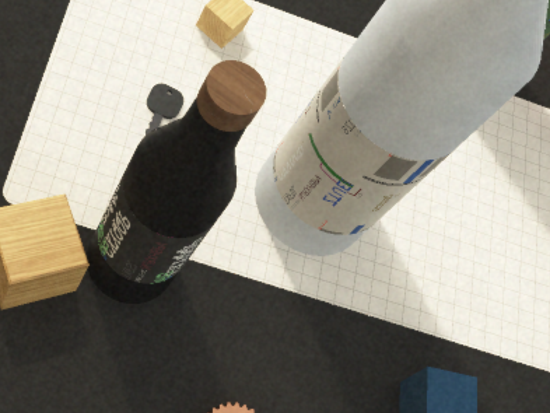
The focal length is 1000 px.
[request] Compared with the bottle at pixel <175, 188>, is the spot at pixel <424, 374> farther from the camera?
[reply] yes
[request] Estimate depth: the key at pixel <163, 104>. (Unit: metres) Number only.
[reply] 0.724
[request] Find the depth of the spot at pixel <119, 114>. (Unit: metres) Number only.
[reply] 0.712
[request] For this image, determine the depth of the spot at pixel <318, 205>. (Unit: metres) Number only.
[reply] 0.657
